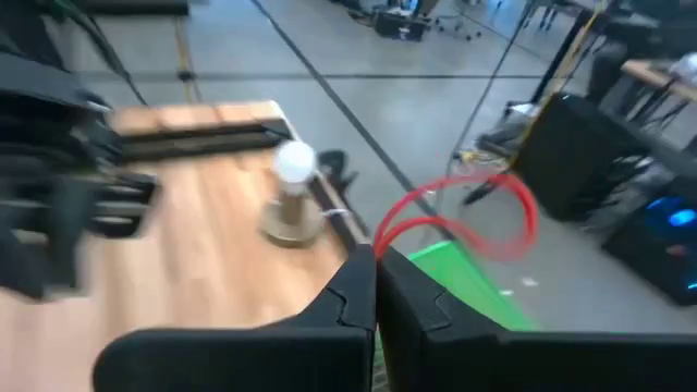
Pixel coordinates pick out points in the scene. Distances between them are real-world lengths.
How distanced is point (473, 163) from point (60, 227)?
8.082 feet

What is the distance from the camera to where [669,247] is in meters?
1.816

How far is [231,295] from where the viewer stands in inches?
18.02

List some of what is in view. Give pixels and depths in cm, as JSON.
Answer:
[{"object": "green basket", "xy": [468, 277], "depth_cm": 31.6}]

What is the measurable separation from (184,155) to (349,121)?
1985 mm

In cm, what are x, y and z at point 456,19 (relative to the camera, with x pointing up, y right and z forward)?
(246.9, 152.4, 481.7)

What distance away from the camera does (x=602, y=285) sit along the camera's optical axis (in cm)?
181.3

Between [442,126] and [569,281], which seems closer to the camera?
[569,281]

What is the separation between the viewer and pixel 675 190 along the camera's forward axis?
5.852ft

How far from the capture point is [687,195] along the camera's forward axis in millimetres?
1738

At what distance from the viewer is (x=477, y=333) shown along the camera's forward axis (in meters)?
0.058

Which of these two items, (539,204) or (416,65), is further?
(416,65)

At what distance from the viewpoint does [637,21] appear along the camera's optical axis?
87.61 inches

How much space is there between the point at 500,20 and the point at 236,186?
5.540 m

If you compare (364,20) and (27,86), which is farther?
(364,20)

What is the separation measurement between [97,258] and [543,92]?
361.9 cm

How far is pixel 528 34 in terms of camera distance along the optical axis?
206.79 inches

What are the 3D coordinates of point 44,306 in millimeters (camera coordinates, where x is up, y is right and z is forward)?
(-123, -345, 400)
